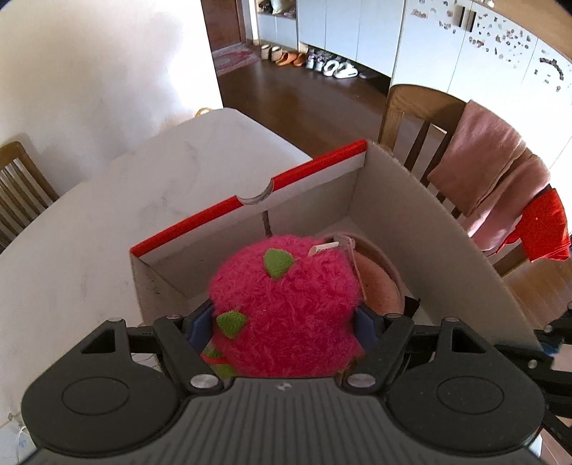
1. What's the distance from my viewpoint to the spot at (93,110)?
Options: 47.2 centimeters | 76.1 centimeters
76.1 centimeters
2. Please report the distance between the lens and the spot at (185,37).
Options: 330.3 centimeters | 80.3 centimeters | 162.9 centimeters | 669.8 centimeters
80.3 centimeters
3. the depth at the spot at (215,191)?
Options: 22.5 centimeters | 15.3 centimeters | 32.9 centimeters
32.9 centimeters
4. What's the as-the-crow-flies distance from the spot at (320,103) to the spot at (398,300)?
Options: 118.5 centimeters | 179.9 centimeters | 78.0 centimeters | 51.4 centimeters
179.9 centimeters
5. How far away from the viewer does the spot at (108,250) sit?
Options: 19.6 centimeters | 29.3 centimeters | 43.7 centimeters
29.3 centimeters
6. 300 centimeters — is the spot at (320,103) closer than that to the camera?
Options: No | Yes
Yes
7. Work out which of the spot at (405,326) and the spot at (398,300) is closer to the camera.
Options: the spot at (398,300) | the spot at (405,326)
the spot at (405,326)
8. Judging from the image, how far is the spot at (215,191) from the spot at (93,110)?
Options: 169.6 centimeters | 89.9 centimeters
89.9 centimeters
